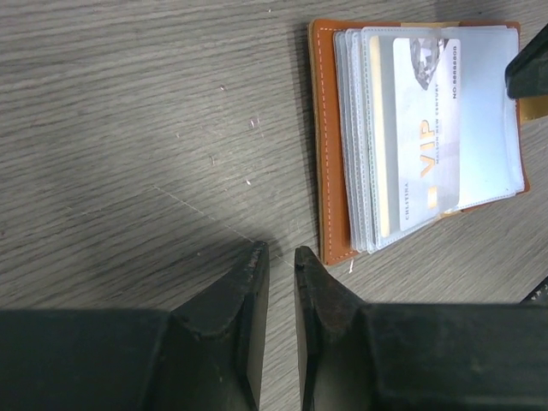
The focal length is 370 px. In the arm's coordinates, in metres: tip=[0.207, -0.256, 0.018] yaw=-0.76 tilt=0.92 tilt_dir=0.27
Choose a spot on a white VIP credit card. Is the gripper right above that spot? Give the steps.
White VIP credit card: pixel (425, 56)
Going straight down, the gripper lands at: (272, 249)
Offset right in the image ≈ 0.070 m
Offset up in the image ≈ 0.083 m
Image right, in the arm's axes = (cos(yaw), sin(yaw)) = (cos(-0.76), sin(-0.76)) = (0.725, -0.689)
Image up, in the arm's axes = (-sin(yaw), cos(yaw)) = (0.689, 0.725)
Move = offset right · image right + offset up · image up = 0.070 · (0.725, -0.689) + 0.083 · (0.689, 0.725) = (0.108, 0.012) m
Goal = tip + move = (0.207, -0.256) + (0.108, 0.012) = (0.315, -0.244) m
Length of the move = √(0.108² + 0.012²) = 0.109 m
Lined up (within 0.02 m)? 0.109 ≥ 0.02, so no
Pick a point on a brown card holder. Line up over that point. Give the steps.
Brown card holder: pixel (335, 235)
Going straight down, the gripper lands at: (272, 249)
Offset right in the image ≈ 0.028 m
Offset up in the image ≈ 0.004 m
Image right, in the arm's axes = (cos(yaw), sin(yaw)) = (cos(-0.76), sin(-0.76)) = (0.725, -0.689)
Image up, in the arm's axes = (-sin(yaw), cos(yaw)) = (0.689, 0.725)
Move = offset right · image right + offset up · image up = 0.028 · (0.725, -0.689) + 0.004 · (0.689, 0.725) = (0.023, -0.016) m
Goal = tip + move = (0.207, -0.256) + (0.023, -0.016) = (0.230, -0.272) m
Length of the move = √(0.023² + (-0.016)²) = 0.028 m
Lined up before moving (within 0.02 m)? 0.028 ≥ 0.02, so no
